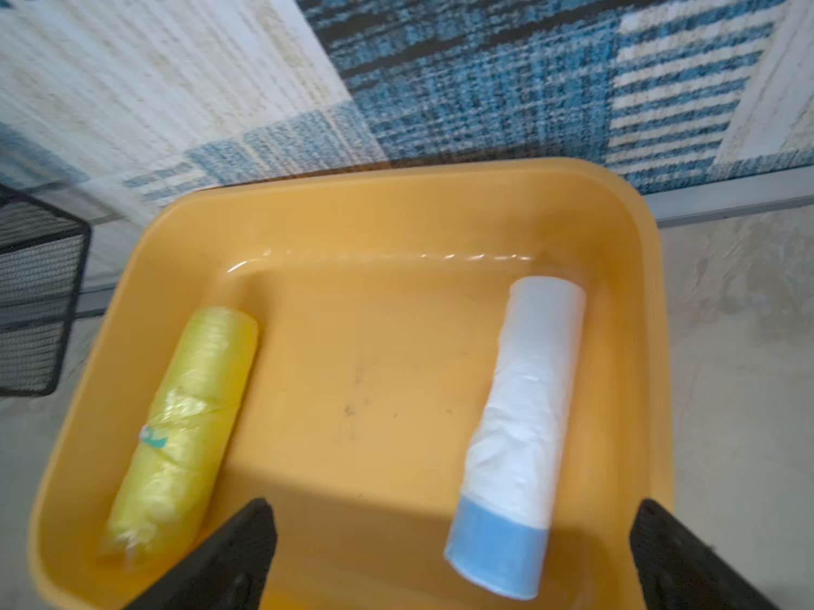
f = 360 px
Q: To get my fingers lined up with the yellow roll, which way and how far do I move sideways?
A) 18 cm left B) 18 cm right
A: A
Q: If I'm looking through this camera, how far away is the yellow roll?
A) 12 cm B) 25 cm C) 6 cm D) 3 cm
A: B
